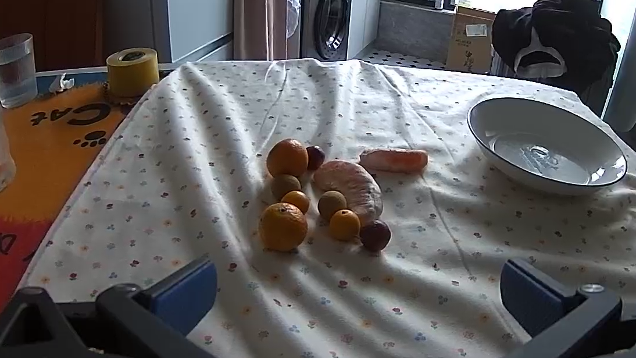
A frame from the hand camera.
I'd like to know the width of the small orange at [282, 226]. Reply in plain English.
=> 0.039 m wide.
Can you tell how far the small orange at [282, 226] is from the camera? Reply in plain English.
=> About 0.337 m.
